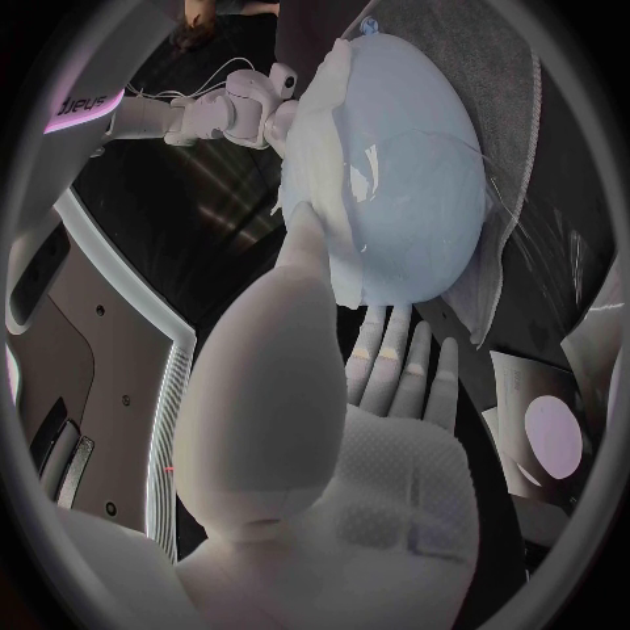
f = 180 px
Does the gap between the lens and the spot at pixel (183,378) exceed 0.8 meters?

yes

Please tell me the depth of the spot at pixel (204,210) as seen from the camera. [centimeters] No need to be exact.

roughly 92 centimeters

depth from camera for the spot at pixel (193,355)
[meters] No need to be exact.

roughly 1.45 meters

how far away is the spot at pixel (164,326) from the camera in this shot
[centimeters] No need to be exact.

roughly 124 centimeters

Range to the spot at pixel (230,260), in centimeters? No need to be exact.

roughly 120 centimeters

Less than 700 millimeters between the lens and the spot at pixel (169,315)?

no

